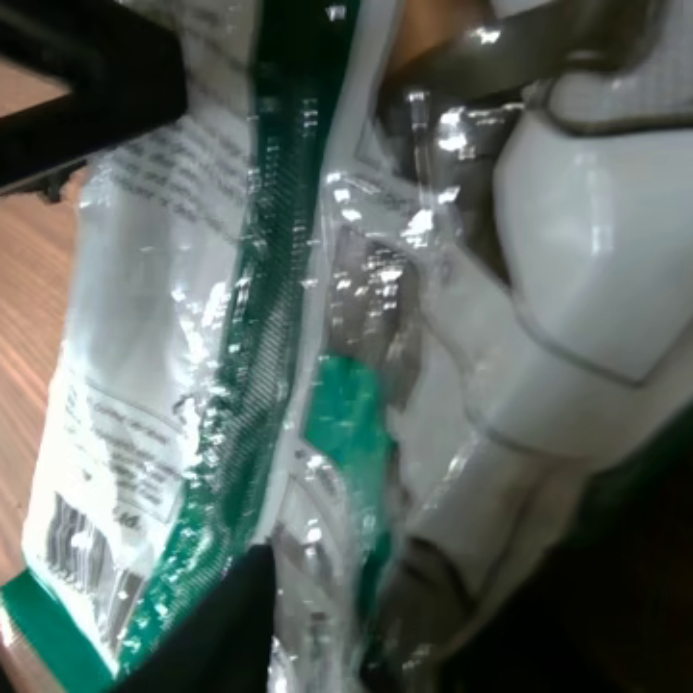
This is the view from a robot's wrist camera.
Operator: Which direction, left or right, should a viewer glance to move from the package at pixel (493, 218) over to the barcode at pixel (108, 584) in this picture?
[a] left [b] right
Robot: a
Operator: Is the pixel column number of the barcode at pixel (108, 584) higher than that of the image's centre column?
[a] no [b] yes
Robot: a
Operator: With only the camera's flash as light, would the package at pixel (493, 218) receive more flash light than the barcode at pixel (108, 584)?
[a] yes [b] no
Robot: a
